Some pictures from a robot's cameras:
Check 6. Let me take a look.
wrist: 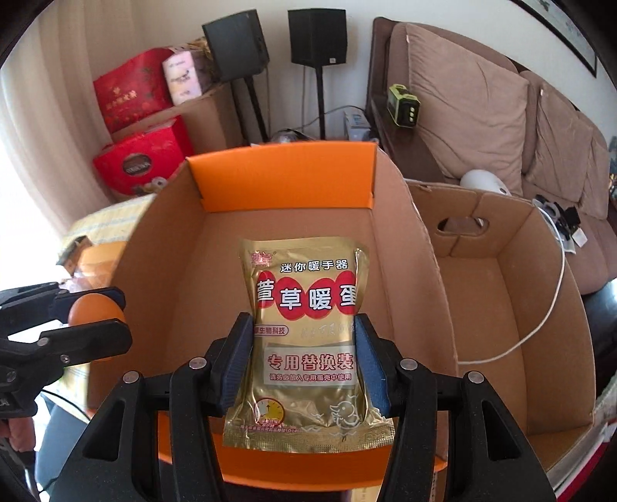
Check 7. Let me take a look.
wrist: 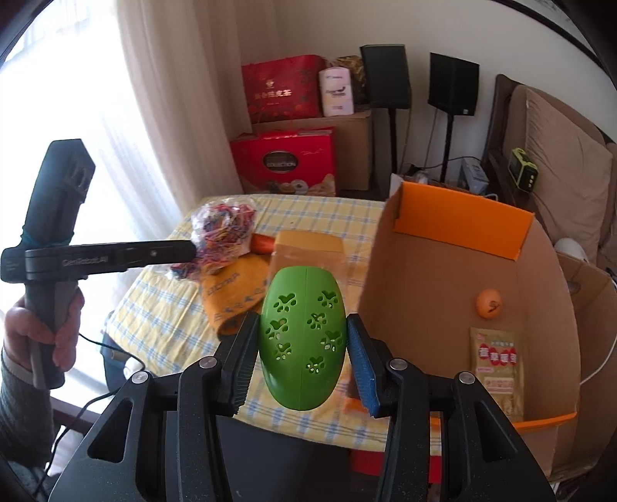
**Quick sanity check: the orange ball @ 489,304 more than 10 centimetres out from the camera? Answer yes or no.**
Yes.

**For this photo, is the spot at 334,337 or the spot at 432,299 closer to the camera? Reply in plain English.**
the spot at 334,337

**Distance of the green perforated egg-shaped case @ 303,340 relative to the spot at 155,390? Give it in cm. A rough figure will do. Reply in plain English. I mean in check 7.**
Around 7 centimetres.

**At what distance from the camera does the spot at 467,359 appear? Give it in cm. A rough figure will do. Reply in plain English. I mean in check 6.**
24 centimetres from the camera.

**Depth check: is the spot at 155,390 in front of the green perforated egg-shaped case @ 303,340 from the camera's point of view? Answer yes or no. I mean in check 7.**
Yes.

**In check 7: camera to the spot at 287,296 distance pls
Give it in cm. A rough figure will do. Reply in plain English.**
11 centimetres.

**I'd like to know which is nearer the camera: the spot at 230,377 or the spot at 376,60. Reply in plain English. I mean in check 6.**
The spot at 230,377 is the nearer one.

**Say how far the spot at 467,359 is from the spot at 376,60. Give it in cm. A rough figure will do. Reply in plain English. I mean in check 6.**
Close to 96 centimetres.

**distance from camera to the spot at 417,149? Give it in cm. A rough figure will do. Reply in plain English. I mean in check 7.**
I'd estimate 88 centimetres.

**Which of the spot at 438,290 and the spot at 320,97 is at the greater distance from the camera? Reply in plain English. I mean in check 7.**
the spot at 320,97

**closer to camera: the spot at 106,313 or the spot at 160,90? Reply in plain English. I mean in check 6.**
The spot at 106,313 is closer to the camera.

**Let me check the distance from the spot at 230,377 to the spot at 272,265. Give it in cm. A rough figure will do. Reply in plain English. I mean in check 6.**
approx 7 centimetres

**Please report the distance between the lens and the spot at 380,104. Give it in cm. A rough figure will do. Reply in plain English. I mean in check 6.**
About 65 centimetres from the camera.

